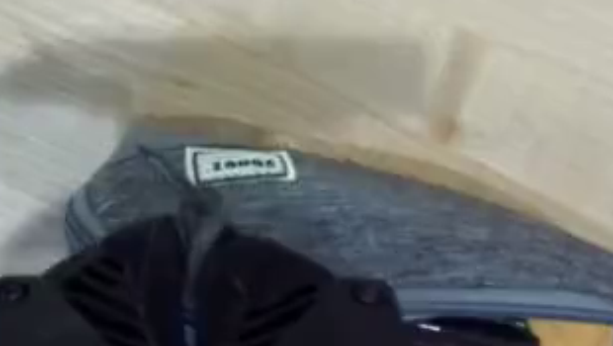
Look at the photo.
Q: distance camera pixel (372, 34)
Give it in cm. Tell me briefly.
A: From where the picture was taken, pixel (372, 34) is about 30.5 centimetres away.
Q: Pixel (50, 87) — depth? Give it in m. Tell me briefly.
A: From the viewpoint of this photo, pixel (50, 87) is 0.276 metres away.
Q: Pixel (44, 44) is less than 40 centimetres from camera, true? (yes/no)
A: yes
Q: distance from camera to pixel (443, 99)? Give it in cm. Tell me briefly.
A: Seen from the camera, pixel (443, 99) lies at a depth of 31.5 centimetres.
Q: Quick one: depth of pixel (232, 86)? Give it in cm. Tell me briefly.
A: Relative to the camera, pixel (232, 86) sits at a depth of 29.3 centimetres.
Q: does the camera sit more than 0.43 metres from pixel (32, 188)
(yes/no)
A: no
